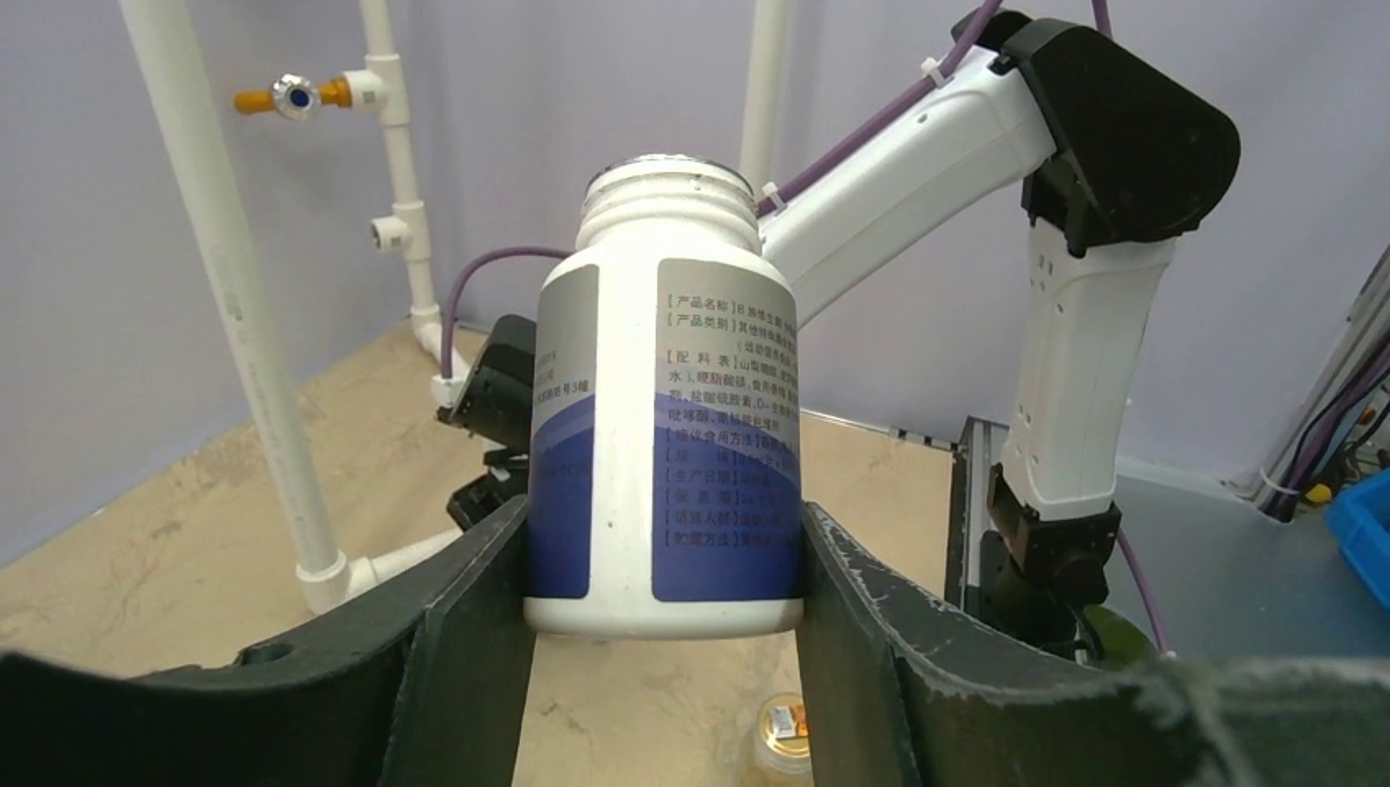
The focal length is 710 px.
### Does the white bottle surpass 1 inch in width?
Yes

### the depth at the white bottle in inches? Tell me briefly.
About 4.2 inches.

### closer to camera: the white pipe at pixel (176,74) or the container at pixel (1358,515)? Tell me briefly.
I'd say the white pipe.

